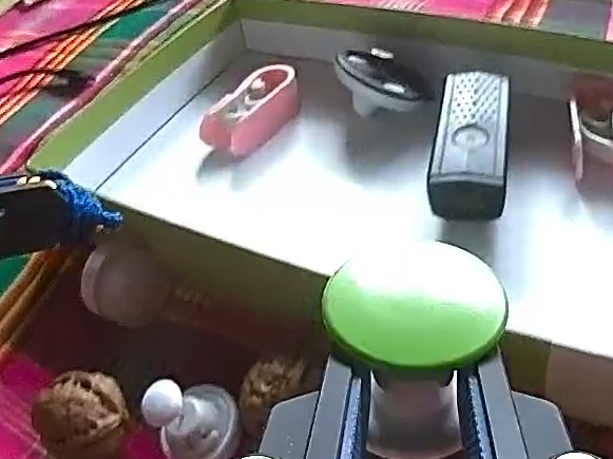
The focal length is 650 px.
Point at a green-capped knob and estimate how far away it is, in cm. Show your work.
Position in the image: (413, 310)
Endpoints: (325, 321), (506, 297)
Apparent span = √((506 - 325)² + (321 - 297)²) = 183 px
True span ≈ 3.2 cm
Distance from the camera = focal length · true span / apparent span = 650 · 3.2 / 183 = 11.4 cm
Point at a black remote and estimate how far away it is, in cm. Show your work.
Position in the image: (472, 138)
Endpoints: (433, 144), (508, 148)
Apparent span = √((508 - 433)² + (148 - 144)²) = 75 px
True span ≈ 2.6 cm
Distance from the camera = focal length · true span / apparent span = 650 · 2.6 / 75 = 22.5 cm
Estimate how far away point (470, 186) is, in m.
0.21
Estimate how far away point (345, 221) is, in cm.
23.6
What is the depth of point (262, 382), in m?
0.16
